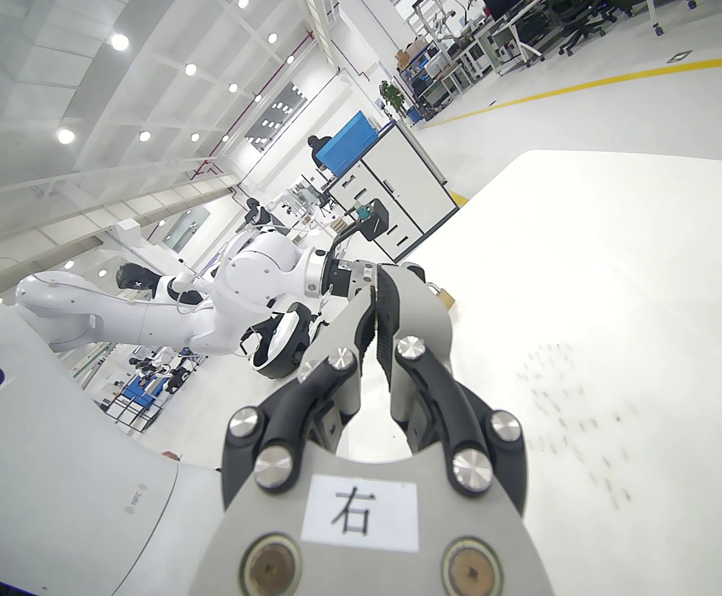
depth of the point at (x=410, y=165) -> That's 2.151 m.
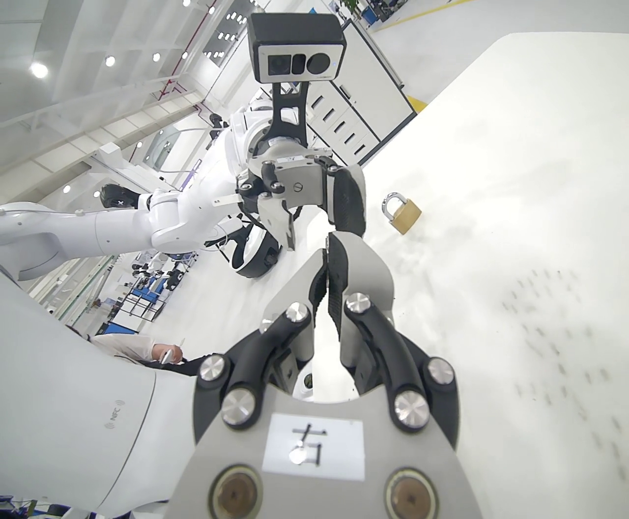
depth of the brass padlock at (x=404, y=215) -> That's 0.341 m.
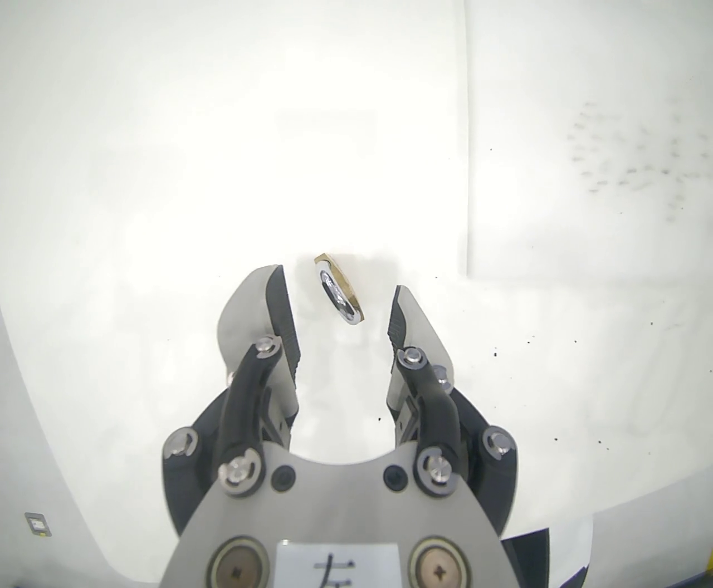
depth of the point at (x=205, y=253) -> That's 0.180 m.
